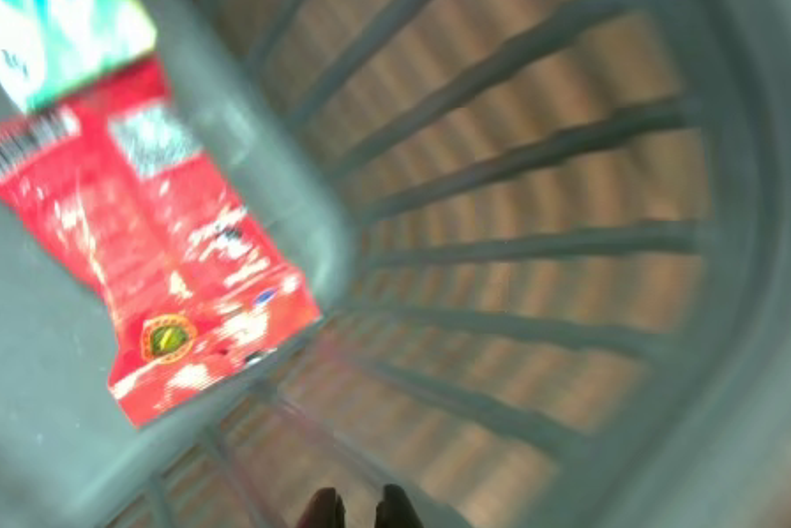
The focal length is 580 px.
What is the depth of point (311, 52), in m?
0.252
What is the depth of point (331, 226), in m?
0.337
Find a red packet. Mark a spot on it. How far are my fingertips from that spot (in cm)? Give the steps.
Where the fingertips would meet: pixel (357, 517), depth: about 9.5 cm
Red packet: pixel (101, 170), depth: about 27.1 cm
Forward = object depth - fingertip depth = 27.1 - 9.5 = 17.6 cm
Right of the fingertips: about -12.3 cm
Down from the fingertips: about -10.2 cm
Total distance = sqrt(forward^2 + right^2 + down^2) = sqrt(17.6^2 + (-12.3)^2 + (-10.2)^2) = 23.8 cm
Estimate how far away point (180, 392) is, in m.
0.294
